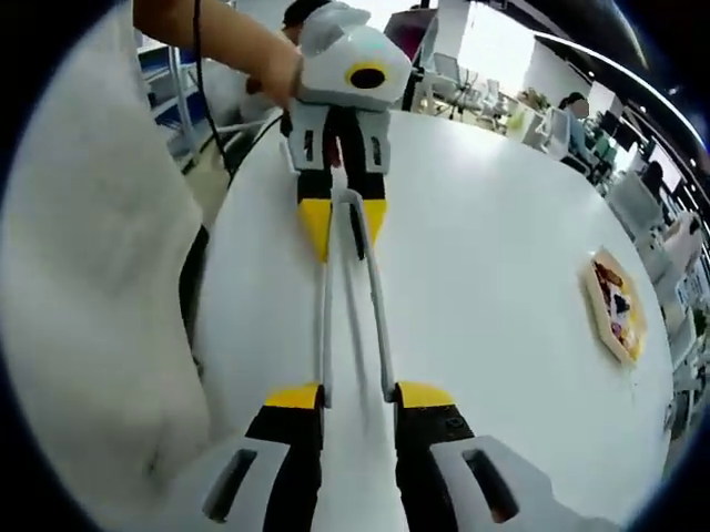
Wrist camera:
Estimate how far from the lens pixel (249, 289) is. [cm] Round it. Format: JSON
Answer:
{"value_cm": 20}
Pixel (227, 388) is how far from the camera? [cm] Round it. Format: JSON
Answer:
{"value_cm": 15}
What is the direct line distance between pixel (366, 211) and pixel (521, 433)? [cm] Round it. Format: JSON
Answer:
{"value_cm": 24}
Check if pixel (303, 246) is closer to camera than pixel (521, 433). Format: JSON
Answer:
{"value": false}
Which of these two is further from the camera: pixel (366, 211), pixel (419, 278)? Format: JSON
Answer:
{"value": "pixel (419, 278)"}
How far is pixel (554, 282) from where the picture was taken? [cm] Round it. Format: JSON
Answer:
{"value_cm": 24}
